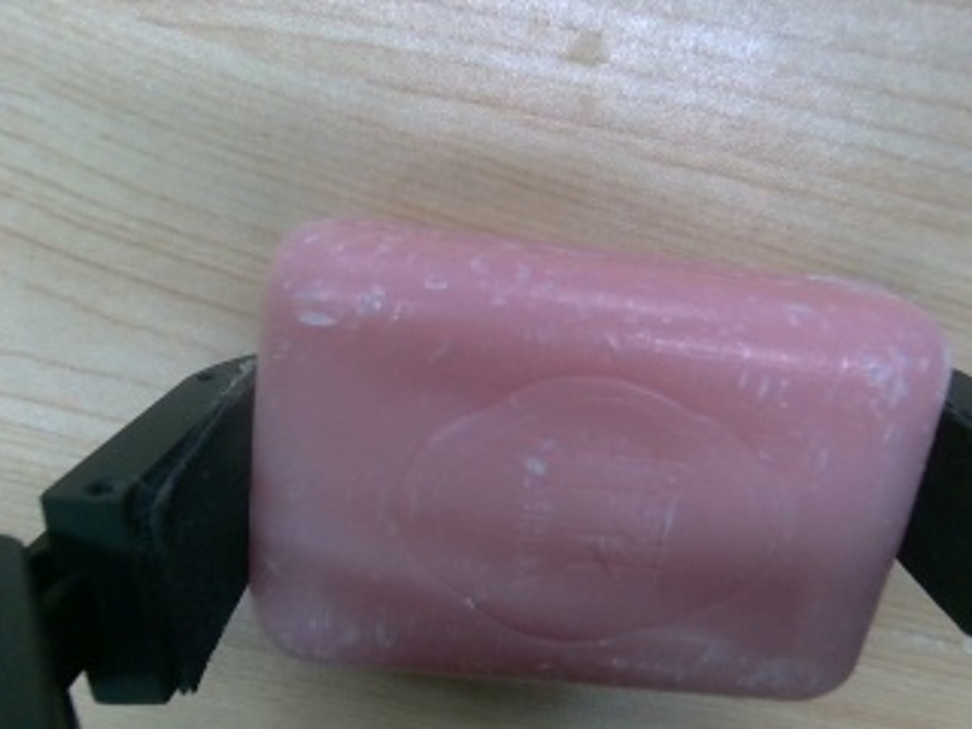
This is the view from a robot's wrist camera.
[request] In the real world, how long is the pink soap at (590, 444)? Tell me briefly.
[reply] Best guess, 70 mm.
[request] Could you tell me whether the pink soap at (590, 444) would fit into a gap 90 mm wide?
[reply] yes
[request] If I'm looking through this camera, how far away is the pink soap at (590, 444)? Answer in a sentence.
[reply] The camera is 66 mm from the pink soap at (590, 444).
